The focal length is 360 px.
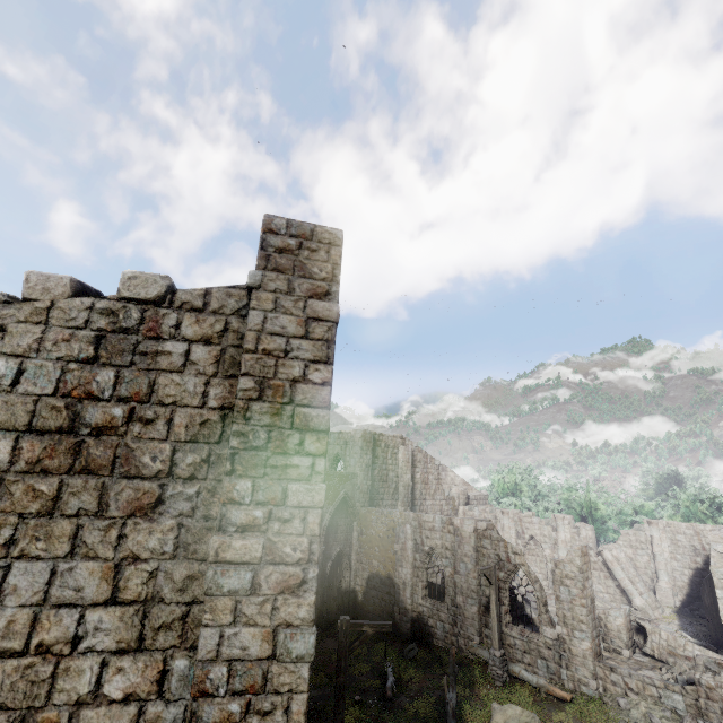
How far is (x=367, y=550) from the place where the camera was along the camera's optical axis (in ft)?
86.2

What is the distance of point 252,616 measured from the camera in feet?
14.1

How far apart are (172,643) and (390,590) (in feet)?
77.3

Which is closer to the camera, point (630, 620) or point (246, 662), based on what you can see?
point (246, 662)

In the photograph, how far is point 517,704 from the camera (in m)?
14.2

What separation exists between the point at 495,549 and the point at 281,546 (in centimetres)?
1919

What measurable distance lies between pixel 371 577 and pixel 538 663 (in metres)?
11.4

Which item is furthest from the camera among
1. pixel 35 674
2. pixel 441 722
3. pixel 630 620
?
pixel 630 620

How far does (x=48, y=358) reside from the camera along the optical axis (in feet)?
15.7

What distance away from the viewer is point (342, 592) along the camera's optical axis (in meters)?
25.8

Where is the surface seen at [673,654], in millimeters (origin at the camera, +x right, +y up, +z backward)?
(15229, -14293, -17625)

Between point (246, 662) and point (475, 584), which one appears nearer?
point (246, 662)

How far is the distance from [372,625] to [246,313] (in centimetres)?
976

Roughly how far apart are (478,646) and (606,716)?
21.2ft

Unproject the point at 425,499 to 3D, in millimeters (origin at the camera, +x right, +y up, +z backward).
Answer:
(5959, -12920, -33750)

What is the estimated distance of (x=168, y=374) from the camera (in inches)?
199

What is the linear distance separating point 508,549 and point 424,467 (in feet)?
50.3

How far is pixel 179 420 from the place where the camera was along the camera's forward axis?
4938 millimetres

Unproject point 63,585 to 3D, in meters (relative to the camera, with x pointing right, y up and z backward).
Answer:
(-3.46, -2.60, -4.20)

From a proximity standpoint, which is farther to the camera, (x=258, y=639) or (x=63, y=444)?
(x=63, y=444)

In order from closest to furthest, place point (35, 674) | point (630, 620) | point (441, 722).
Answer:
point (35, 674) → point (441, 722) → point (630, 620)

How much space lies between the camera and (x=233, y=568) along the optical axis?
436cm

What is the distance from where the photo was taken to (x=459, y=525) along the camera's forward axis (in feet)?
70.1
